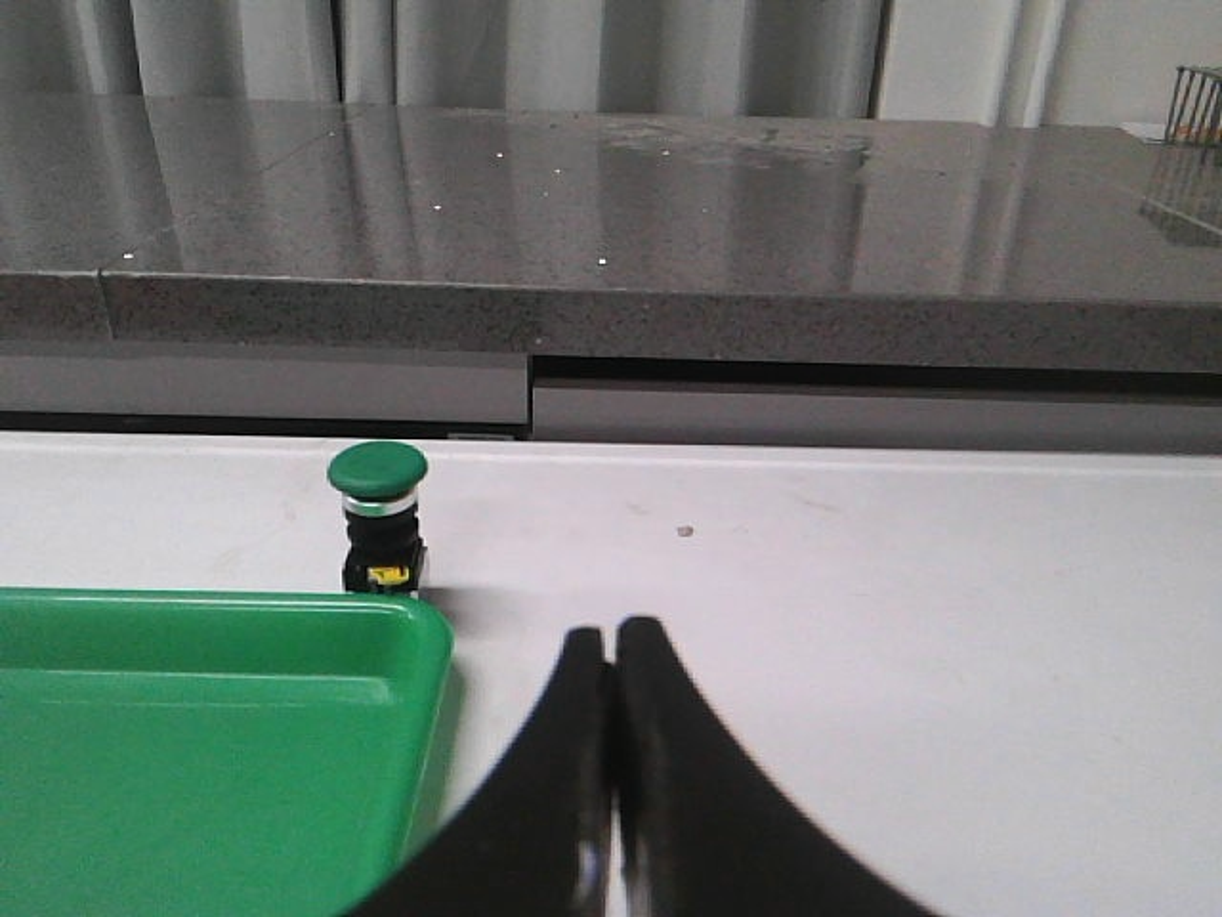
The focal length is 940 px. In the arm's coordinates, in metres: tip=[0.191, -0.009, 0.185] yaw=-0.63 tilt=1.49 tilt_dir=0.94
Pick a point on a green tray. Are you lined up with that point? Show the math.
Green tray: at (214, 753)
Spot straight below the gripper: below the image
Offset right in the image ≈ -0.141 m
Offset up in the image ≈ 0.165 m
Image right, in the arm's axes = (cos(yaw), sin(yaw)) = (cos(-0.63), sin(-0.63)) = (0.808, -0.589)
Image up, in the arm's axes = (-sin(yaw), cos(yaw)) = (0.589, 0.808)
Move = offset right · image right + offset up · image up = -0.141 · (0.808, -0.589) + 0.165 · (0.589, 0.808) = (-0.017, 0.216) m
New position = tip + move = (0.191, -0.009) + (-0.017, 0.216) = (0.174, 0.207) m
Distance to move = √((-0.017)² + 0.216²) = 0.217 m
Lined up (within 0.02 m)? 0.217 ≥ 0.02, so no
